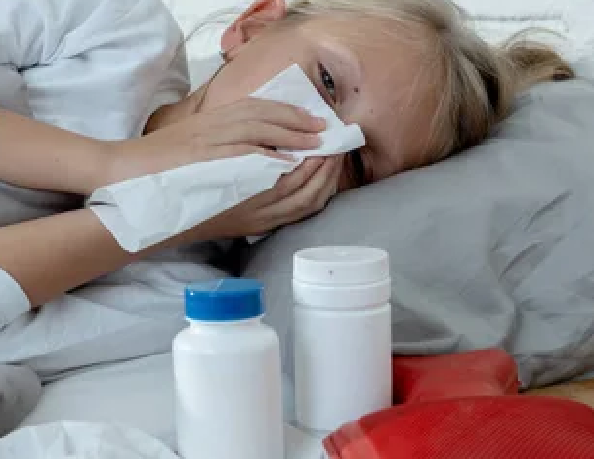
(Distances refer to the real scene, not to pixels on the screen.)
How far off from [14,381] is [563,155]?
53cm

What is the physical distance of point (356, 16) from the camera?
1131mm

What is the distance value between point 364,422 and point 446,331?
0.77ft

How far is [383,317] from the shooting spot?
79cm

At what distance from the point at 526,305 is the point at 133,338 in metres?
0.33

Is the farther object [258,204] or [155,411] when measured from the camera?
[258,204]

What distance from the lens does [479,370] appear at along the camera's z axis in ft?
2.78

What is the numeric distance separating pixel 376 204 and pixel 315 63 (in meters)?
0.16

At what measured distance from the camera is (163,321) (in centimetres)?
99

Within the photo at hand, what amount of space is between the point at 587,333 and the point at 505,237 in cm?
10

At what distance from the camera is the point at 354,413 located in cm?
80

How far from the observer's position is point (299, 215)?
1.03 metres

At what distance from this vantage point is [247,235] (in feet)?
3.41

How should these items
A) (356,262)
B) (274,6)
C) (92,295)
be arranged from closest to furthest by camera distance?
(356,262) < (92,295) < (274,6)

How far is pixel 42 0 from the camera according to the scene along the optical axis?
1.14 m

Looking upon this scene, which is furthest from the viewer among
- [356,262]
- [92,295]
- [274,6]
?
[274,6]

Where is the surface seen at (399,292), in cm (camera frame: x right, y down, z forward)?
(8, 5, 94)

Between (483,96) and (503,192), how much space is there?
0.14 m

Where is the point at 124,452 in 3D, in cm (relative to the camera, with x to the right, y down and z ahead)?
(-11, 14, 74)

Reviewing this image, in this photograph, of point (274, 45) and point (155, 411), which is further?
point (274, 45)

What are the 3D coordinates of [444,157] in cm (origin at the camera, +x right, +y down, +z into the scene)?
(14, -7, 113)

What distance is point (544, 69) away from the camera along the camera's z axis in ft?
4.38
